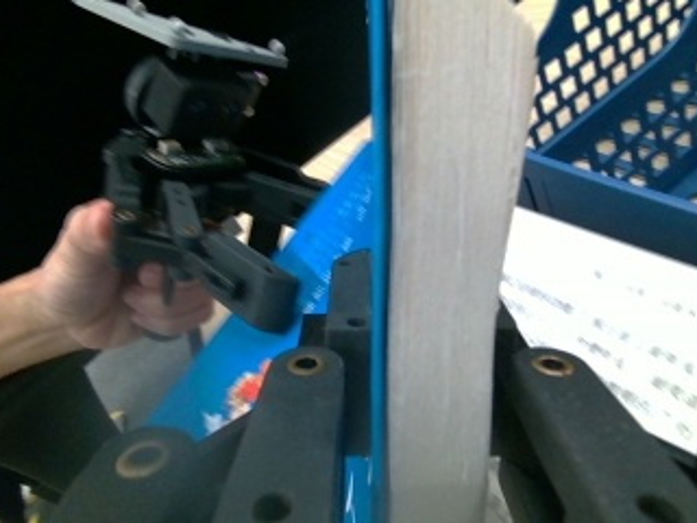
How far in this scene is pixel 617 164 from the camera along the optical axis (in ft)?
0.81

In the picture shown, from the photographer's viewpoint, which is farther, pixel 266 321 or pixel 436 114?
pixel 266 321

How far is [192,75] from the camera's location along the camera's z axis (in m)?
0.22

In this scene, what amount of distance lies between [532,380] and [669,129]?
0.28 metres

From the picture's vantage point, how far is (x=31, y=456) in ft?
1.34

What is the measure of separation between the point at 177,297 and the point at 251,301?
0.08m

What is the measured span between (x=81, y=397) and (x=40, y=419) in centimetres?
3.3

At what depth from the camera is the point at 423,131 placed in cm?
6.1

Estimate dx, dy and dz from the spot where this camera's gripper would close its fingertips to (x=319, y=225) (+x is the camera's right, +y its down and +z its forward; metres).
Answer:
(-0.024, -0.022, 0.097)

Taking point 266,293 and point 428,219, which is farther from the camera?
point 266,293

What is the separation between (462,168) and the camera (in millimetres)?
62

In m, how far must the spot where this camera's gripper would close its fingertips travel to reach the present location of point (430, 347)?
0.04

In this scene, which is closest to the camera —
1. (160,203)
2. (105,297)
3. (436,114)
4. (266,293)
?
(436,114)

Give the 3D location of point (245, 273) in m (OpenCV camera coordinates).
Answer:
(-0.037, 0.004, 0.169)

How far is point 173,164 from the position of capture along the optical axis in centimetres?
21.6

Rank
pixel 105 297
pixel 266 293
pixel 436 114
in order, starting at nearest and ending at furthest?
pixel 436 114 < pixel 266 293 < pixel 105 297

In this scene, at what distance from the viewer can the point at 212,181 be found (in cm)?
23.2

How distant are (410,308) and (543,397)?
23 millimetres

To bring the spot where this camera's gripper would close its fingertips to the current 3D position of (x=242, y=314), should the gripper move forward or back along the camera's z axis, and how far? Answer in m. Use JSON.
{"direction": "forward", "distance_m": 0.062}

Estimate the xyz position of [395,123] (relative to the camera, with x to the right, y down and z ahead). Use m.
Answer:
(0.006, -0.018, 0.060)

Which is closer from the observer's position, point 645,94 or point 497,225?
point 497,225

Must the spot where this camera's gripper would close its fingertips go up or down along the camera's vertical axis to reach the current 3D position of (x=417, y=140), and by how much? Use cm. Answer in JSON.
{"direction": "up", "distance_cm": 2.2}

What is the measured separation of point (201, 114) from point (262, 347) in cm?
11.9

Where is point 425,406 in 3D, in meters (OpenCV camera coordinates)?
(0.012, 0.022, 0.071)

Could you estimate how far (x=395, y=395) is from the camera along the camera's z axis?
7.0cm

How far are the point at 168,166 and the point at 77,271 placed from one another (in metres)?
0.06

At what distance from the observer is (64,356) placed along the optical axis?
0.38 m
